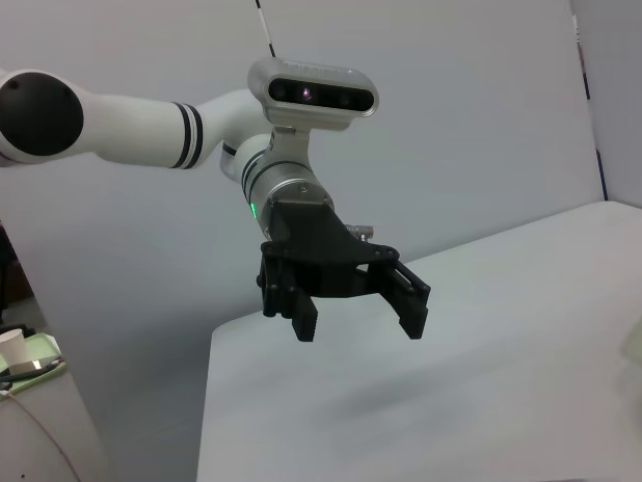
Q: What distance is pixel (633, 251) from the camera at in m? Answer in a sentence.
A: The estimated depth of pixel (633, 251) from the camera is 0.723 m.
Q: Can you tell if pixel (170, 315) is more than 0.57 m away from the camera? Yes or no?
A: yes
Q: Which is at less depth: pixel (626, 253) or pixel (525, 389)? Answer in a sentence.
A: Of pixel (525, 389) and pixel (626, 253), the one nearer the lens is pixel (525, 389).
